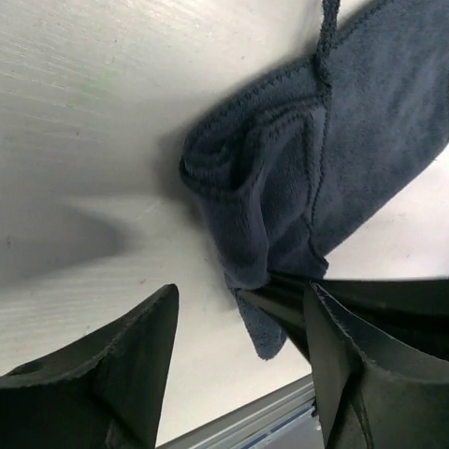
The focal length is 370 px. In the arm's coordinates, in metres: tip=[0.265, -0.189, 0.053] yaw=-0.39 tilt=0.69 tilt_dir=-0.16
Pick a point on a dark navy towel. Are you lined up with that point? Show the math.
Dark navy towel: pixel (286, 167)
Going straight down, the gripper lands at: (215, 261)
Gap right in the image ~ 0.048 m
Gap up in the image ~ 0.026 m
Image right, in the arm's axes = (cos(yaw), sin(yaw)) = (cos(-0.39), sin(-0.39)) = (0.925, -0.380)
Image up, in the arm's axes = (-sin(yaw), cos(yaw)) = (0.380, 0.925)
Move = gap right * image right + gap up * image up = 0.048 * (0.925, -0.380) + 0.026 * (0.380, 0.925) = (0.054, 0.006) m
Goal = tip + move = (0.265, -0.189) + (0.054, 0.006) = (0.319, -0.183) m
Length of the move = sqrt(0.054**2 + 0.006**2) = 0.054 m
Lined up (within 0.02 m)? 0.054 >= 0.02, so no
